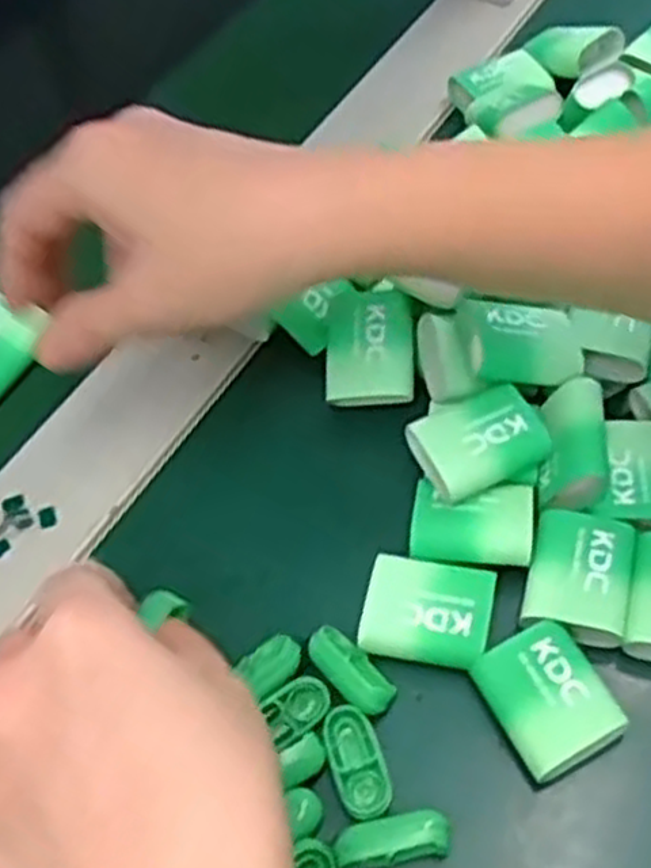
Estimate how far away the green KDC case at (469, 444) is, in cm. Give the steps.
Edges: (419, 468), (536, 409)
True size ≈ 4.6 cm
Size in pixels = sqrt((536 - 419)^2 + (468 - 409)^2) = 131 px
Focal length ≈ 980 px
Distance = focal length * true size / size in pixels = 980 * 4.6 / 131 = 34.4 cm
